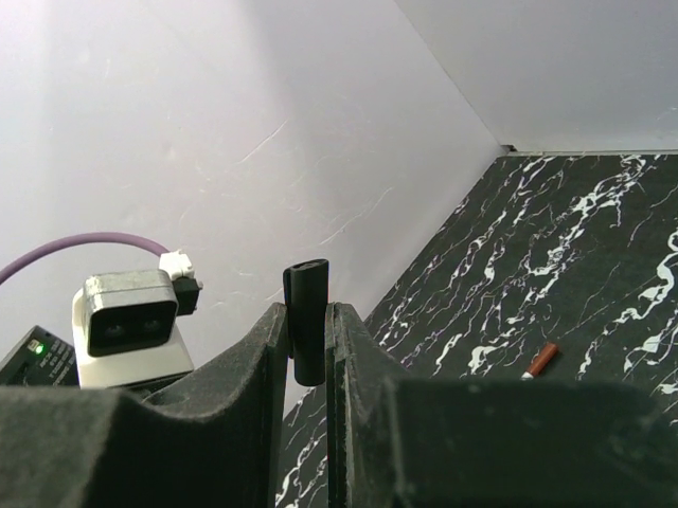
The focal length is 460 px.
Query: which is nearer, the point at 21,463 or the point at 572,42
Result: point at 21,463
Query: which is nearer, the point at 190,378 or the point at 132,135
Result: point at 190,378
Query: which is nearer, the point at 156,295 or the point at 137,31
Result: point at 156,295
